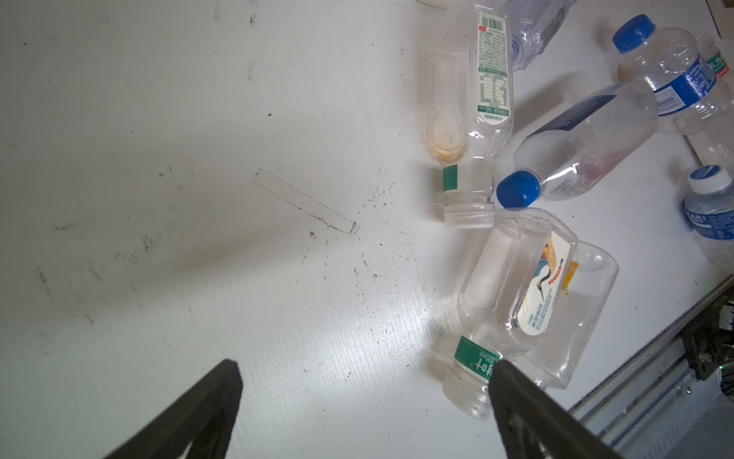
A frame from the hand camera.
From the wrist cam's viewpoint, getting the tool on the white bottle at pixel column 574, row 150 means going up.
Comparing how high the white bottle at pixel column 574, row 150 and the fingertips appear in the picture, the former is higher.
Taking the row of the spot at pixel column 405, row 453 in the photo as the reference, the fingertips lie above it.
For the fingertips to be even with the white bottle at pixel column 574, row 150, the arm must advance 157 millimetres.
